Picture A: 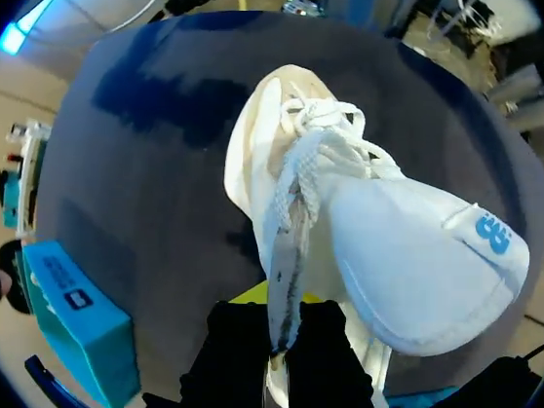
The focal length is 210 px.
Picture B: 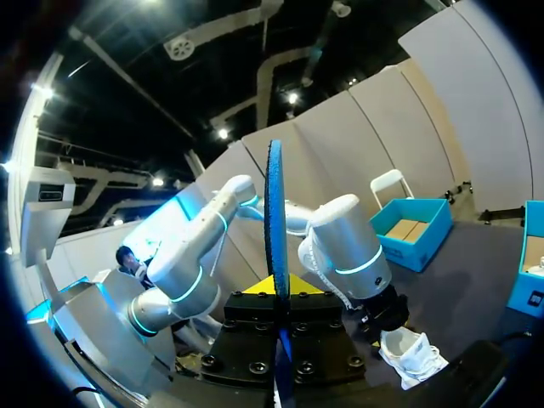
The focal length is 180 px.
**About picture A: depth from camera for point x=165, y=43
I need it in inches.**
11.7 inches

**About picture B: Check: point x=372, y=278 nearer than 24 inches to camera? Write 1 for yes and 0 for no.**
1

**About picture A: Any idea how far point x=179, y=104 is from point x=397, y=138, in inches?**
13.1 inches

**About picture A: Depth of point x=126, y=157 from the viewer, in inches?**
11.6 inches

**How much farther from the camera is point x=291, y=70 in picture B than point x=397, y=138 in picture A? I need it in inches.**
142.1 inches

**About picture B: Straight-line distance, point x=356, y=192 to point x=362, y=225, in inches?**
76.6 inches

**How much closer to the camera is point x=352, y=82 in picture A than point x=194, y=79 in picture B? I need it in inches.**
100.0 inches

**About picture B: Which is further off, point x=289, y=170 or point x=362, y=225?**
Point x=289, y=170

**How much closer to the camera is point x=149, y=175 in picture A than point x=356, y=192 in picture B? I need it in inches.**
69.3 inches

